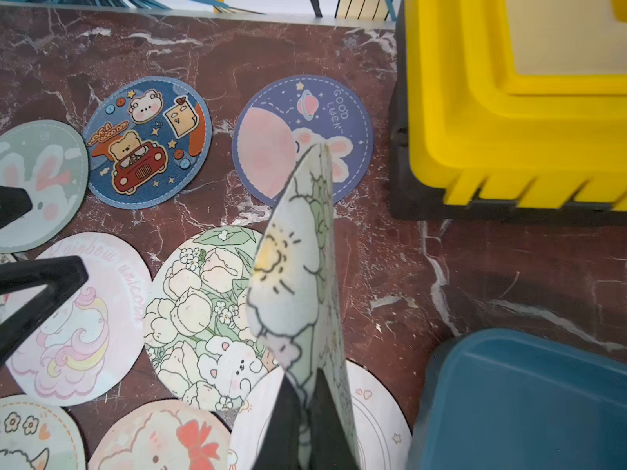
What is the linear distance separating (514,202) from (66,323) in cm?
44.6

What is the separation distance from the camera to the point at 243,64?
36.3cm

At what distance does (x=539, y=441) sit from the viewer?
25.1 centimetres

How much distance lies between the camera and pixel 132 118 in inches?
13.71

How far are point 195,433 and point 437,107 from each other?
342 mm

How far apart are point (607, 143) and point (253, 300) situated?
197 millimetres

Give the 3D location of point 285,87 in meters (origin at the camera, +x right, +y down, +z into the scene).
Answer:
(-0.038, -0.184, 0.349)

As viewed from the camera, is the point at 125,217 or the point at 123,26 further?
the point at 123,26

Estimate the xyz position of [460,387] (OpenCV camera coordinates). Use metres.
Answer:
(0.140, 0.136, 0.262)

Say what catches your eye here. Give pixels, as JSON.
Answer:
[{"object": "green-and-cream coaster", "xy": [295, 265]}]

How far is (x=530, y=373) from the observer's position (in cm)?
26.3

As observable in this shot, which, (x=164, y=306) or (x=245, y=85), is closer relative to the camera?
(x=164, y=306)

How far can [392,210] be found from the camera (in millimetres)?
299

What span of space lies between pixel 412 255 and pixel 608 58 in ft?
0.64

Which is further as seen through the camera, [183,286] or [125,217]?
[125,217]

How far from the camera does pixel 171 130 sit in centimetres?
34.1

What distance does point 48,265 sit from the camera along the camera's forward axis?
0.12 meters

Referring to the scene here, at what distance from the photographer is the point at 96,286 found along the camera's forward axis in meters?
0.30
